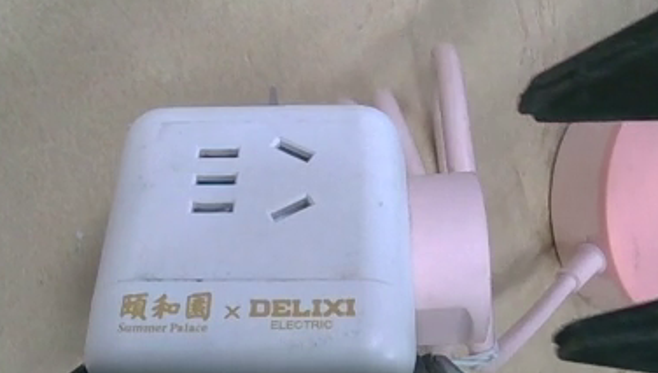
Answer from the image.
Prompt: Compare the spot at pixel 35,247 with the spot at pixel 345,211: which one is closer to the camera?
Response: spot at pixel 345,211

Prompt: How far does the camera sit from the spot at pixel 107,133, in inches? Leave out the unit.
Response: 8.2

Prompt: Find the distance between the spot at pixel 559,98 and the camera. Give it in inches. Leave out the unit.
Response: 6.8

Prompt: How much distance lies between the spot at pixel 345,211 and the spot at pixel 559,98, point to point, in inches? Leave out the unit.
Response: 2.7

